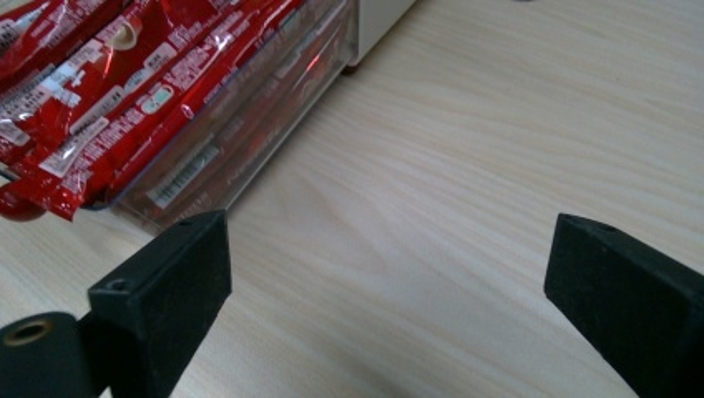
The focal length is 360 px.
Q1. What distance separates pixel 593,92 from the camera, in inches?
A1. That's 9 inches.

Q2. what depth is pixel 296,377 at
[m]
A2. Somewhere near 0.14 metres.

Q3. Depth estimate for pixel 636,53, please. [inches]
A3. It's roughly 10 inches from the lens.

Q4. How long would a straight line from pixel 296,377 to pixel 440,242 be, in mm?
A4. I get 88 millimetres.

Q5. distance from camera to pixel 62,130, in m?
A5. It's 0.13 metres away.

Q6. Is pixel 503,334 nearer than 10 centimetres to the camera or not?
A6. Nope

